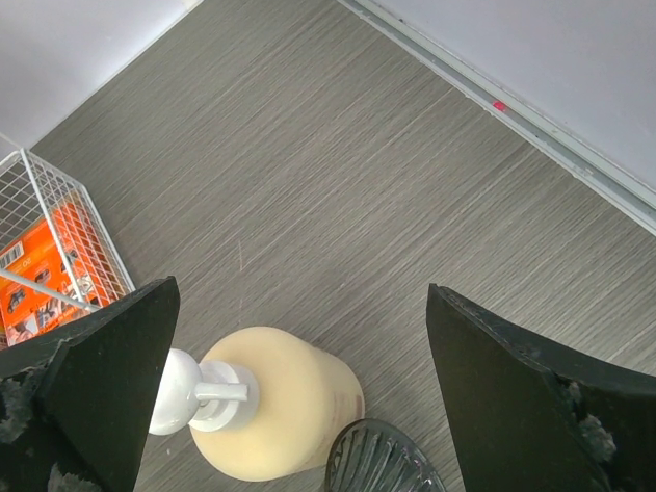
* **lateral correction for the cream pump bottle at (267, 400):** left
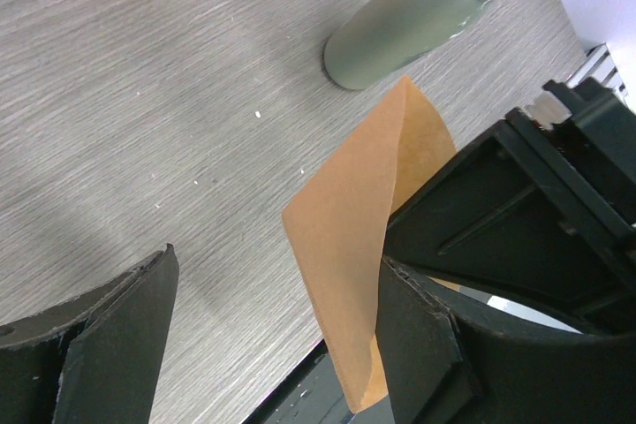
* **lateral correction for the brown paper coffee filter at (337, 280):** right
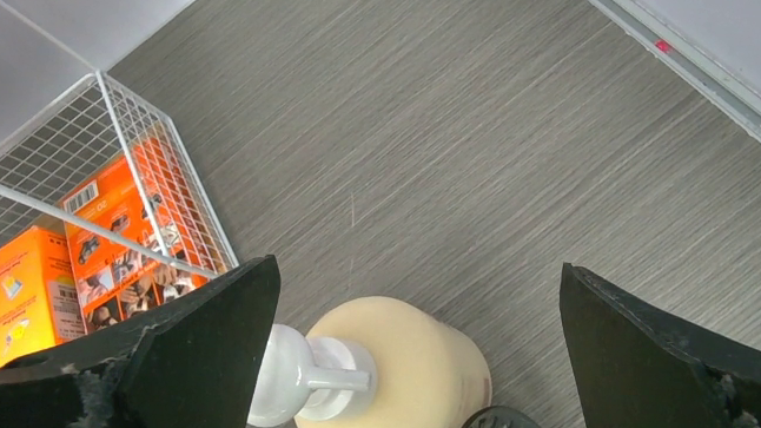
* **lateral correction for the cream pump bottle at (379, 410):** left
